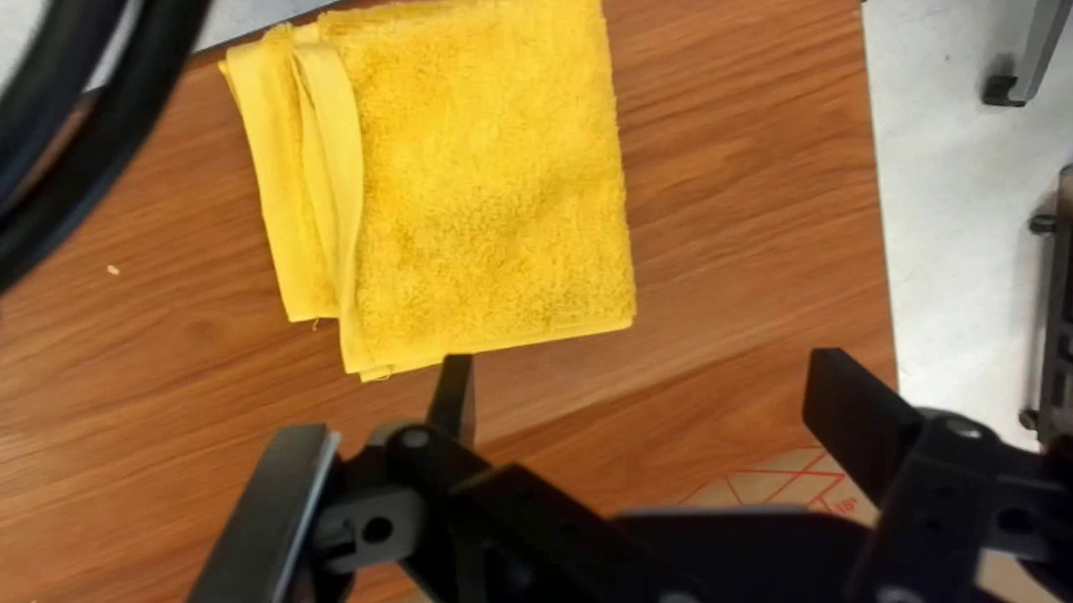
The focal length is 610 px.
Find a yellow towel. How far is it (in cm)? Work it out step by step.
Pixel: (426, 107)
Edge pixels: (263, 214), (617, 141)
Span in the image = √((617 − 263)² + (214 − 141)²) = 361 px
Physical span ≈ 17.0 cm
Distance = focal length × physical span / span in the image = 610 × 17.0 / 361 = 28.7 cm
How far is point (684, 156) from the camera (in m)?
0.310
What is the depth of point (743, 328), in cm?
34.5
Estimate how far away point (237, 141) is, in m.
0.283
